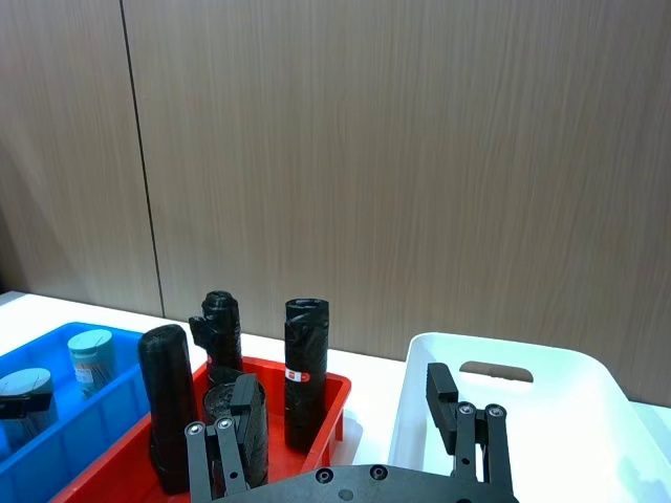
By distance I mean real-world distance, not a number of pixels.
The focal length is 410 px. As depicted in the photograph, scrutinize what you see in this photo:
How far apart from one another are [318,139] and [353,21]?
150mm

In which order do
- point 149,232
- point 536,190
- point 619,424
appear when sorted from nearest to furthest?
point 619,424, point 536,190, point 149,232

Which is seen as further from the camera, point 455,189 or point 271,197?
point 271,197

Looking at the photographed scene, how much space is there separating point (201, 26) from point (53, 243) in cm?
49.7

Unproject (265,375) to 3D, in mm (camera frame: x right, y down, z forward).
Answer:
(-80, 146, 487)

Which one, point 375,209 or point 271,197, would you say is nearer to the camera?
point 375,209

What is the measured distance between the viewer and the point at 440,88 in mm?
496

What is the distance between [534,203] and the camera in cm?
50.3

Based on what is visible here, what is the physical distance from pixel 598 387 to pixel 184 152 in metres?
0.61

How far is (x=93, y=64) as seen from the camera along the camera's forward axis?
626mm

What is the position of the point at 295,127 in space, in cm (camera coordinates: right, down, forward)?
(-5.3, -17.2, 56.7)

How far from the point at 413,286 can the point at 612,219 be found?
0.25m

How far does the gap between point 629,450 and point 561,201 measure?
0.893 ft

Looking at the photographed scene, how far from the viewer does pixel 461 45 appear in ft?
1.56

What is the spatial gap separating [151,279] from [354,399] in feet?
1.38

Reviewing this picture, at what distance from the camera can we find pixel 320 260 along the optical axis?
61.6cm

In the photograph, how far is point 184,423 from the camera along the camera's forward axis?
0.37m

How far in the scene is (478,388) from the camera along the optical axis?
1.557 ft

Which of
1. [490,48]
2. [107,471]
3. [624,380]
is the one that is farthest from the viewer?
[624,380]

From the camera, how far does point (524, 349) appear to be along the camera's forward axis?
17.65 inches

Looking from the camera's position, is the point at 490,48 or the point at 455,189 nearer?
the point at 490,48

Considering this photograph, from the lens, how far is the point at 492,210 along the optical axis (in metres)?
0.52

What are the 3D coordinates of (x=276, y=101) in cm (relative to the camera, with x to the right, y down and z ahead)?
(-7.9, -20.7, 56.4)
